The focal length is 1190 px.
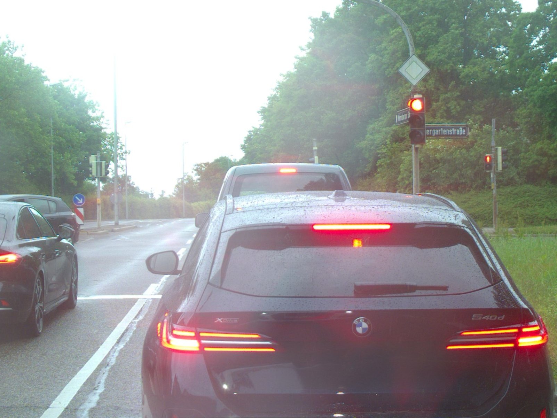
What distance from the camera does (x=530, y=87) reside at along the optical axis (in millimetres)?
59728

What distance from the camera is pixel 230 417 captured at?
190 inches

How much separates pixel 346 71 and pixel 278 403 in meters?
62.5

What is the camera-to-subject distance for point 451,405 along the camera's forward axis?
15.8ft

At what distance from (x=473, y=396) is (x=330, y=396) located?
586 mm

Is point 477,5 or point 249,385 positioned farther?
point 477,5

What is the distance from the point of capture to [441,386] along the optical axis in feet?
15.8

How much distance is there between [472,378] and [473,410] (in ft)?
0.51

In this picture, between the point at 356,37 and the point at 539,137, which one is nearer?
the point at 539,137

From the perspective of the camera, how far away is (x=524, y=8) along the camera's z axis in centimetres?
6068

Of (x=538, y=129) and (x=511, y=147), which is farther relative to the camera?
(x=538, y=129)

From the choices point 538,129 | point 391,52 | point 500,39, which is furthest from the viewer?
point 391,52

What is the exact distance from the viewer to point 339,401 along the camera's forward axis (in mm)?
4812

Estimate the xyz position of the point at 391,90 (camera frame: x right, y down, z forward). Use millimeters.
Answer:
(6525, -6794, 68869)

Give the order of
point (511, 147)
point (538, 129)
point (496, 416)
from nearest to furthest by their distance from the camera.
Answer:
1. point (496, 416)
2. point (511, 147)
3. point (538, 129)

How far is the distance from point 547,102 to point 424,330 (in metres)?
47.4

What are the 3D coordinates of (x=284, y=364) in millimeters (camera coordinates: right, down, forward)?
(23, 627, 4862)

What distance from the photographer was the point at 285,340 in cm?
485

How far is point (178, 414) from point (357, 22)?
65.6 meters

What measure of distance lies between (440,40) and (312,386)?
65343 millimetres

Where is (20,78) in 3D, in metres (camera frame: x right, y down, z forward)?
(-17.28, -8.70, 79.74)

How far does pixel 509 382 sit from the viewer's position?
4852mm

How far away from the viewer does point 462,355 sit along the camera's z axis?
487 centimetres
